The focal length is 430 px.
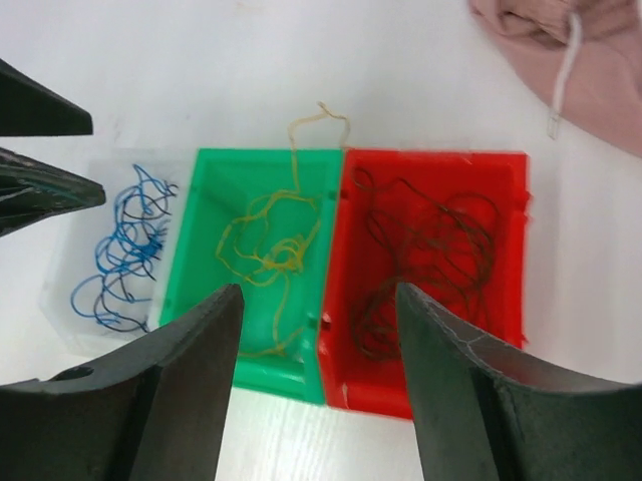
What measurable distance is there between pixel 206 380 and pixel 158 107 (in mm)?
437

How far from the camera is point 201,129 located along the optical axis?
1.469 feet

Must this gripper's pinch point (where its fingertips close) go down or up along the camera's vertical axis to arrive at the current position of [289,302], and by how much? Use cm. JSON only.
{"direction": "down", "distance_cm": 3.5}

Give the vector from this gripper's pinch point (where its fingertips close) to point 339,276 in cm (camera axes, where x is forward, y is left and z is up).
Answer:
(13.4, -1.4, -0.6)

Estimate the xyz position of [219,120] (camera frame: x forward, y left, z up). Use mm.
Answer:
(444, 104, 123)

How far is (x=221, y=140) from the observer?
0.44 meters

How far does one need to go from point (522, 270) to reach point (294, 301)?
0.18m

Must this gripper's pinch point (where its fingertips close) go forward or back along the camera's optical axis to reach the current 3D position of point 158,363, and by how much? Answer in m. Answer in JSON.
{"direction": "back", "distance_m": 0.070}

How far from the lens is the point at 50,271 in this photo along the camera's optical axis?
14.07 inches

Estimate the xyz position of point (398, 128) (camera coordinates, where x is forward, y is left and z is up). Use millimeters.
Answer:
(384, -69, 99)

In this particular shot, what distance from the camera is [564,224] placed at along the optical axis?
12.80 inches

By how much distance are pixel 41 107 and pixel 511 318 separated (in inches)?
11.09

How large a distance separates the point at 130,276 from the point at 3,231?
210 mm

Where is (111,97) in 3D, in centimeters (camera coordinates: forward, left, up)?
(49.6, 24.0, 16.4)

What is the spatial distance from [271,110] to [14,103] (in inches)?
9.54

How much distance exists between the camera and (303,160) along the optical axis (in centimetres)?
31.5

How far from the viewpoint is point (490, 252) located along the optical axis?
0.30m

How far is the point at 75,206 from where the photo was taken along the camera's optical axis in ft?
0.71

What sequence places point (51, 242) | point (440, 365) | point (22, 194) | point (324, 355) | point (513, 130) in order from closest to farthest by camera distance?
point (440, 365), point (22, 194), point (324, 355), point (513, 130), point (51, 242)

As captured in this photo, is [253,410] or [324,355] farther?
[253,410]

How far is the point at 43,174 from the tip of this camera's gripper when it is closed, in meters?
0.14

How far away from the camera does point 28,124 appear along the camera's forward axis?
0.23 meters

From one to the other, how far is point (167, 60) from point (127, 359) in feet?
1.58

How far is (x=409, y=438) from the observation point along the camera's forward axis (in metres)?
0.32

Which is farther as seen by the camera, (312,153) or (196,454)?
(312,153)

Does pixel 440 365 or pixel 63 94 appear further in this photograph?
pixel 63 94

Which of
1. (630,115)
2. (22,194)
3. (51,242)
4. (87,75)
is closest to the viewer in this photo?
(22,194)
